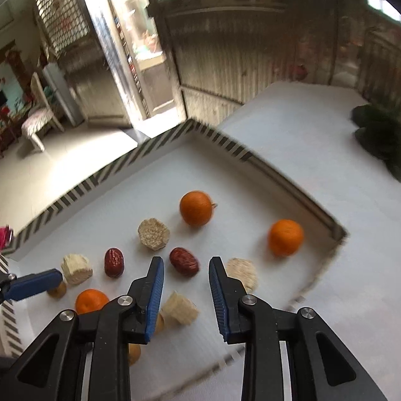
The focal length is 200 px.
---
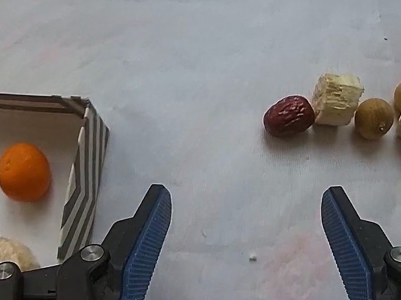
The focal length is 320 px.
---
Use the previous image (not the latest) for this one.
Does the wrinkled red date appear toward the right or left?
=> left
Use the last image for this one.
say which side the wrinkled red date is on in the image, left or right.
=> right
